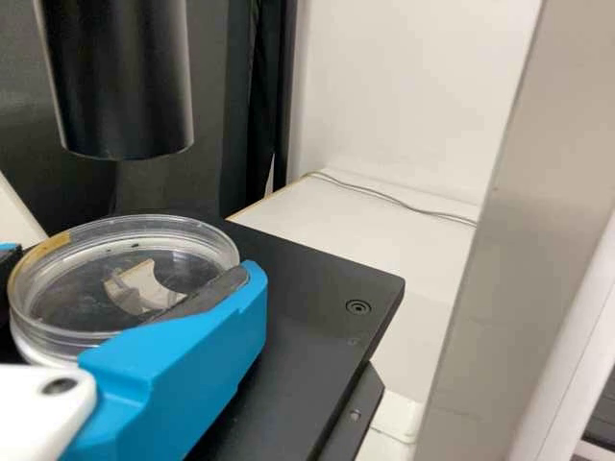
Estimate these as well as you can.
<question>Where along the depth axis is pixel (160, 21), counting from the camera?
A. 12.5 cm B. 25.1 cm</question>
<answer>A.</answer>
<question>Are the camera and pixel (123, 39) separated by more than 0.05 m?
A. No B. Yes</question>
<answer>B.</answer>
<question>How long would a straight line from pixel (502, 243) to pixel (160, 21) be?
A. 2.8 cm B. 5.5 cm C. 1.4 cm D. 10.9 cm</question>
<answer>D.</answer>
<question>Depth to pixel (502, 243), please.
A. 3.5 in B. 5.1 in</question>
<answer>A.</answer>
